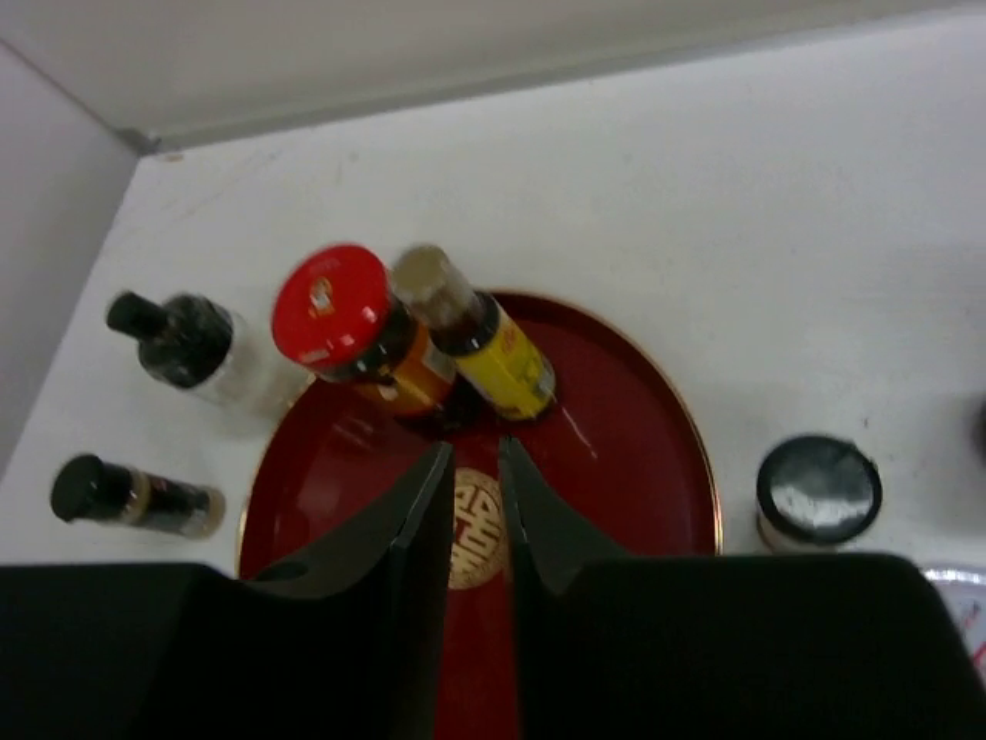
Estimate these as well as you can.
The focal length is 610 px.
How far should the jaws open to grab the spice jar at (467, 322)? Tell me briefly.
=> Around 0.032m across.
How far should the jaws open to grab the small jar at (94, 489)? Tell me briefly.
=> Around 0.034m across.
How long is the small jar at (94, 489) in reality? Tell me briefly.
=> 0.107m or so.
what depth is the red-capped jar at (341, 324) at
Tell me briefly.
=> Depth: 0.281m.
